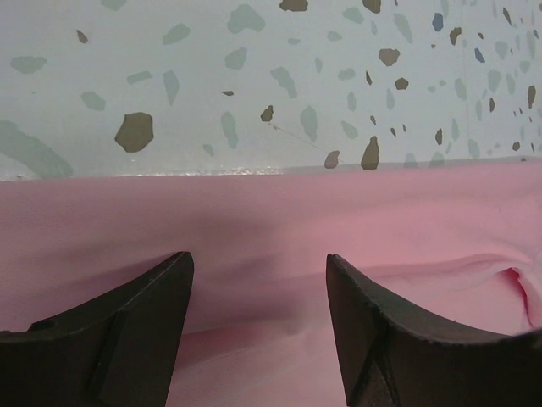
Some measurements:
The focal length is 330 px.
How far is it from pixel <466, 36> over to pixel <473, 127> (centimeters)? Best guess: 7.4 cm.
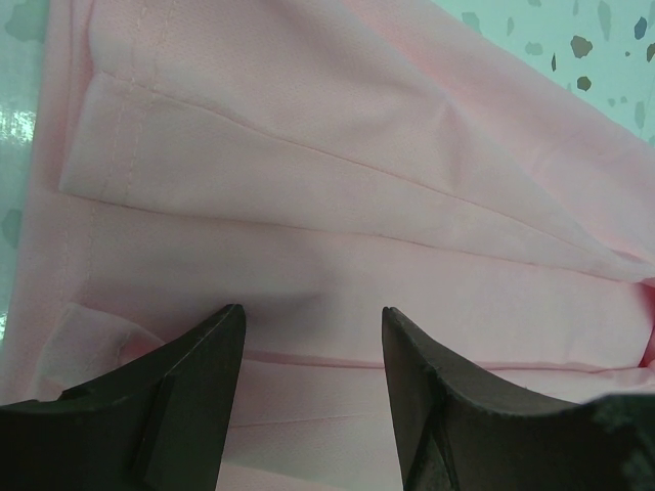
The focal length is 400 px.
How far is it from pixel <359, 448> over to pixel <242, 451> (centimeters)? Best guess: 5.9 cm.
